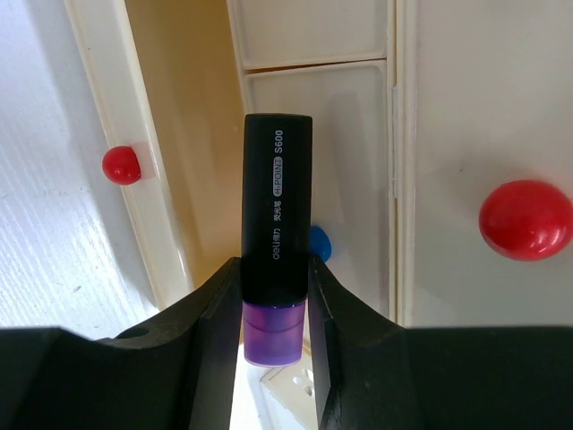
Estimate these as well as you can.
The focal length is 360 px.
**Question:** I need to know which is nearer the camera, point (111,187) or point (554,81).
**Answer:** point (554,81)

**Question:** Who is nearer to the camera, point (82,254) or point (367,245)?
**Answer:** point (367,245)

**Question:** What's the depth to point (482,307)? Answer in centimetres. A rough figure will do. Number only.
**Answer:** 11

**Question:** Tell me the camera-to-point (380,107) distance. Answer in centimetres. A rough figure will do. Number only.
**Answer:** 11

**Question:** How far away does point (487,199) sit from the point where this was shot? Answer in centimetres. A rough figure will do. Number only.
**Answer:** 9

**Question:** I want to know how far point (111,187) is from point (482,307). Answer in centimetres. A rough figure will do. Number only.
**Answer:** 20

